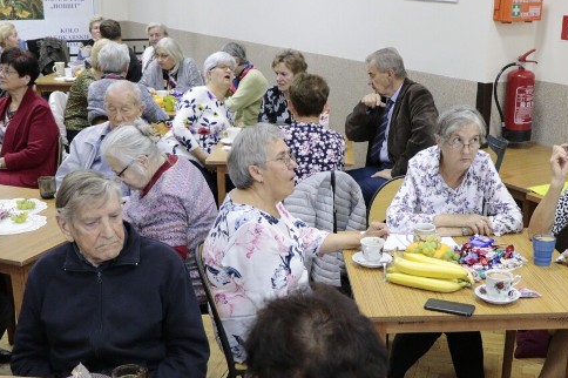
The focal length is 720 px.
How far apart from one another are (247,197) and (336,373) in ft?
4.82

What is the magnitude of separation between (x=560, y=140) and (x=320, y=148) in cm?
202

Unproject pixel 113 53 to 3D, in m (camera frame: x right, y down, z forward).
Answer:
(-1.33, -1.06, 5.84)

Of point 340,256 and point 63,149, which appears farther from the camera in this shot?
point 63,149

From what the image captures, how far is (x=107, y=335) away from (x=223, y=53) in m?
3.87

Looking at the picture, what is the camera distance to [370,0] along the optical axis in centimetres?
618

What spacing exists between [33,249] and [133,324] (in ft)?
3.44

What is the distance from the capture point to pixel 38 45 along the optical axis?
32.2ft

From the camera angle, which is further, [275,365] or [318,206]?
[318,206]

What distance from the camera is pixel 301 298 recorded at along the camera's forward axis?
1.39 metres

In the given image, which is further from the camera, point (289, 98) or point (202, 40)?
point (202, 40)

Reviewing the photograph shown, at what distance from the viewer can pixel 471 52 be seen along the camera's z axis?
16.8 feet

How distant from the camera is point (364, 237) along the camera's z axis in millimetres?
2950

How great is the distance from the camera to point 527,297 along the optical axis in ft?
8.32

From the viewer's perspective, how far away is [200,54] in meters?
9.38

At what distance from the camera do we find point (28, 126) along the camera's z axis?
4654mm

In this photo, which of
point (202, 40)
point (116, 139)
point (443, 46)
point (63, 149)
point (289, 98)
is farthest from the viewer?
point (202, 40)

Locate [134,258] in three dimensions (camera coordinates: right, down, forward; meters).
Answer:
(-0.47, 0.22, 2.34)

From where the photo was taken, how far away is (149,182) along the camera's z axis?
3.20 metres

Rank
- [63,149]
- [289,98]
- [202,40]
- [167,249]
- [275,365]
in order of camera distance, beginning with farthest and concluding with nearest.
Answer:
[202,40], [63,149], [289,98], [167,249], [275,365]

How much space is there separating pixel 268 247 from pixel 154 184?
0.85 m

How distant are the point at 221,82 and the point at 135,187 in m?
2.53

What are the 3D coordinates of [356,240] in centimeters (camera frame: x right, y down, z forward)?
(30, 21, 294)
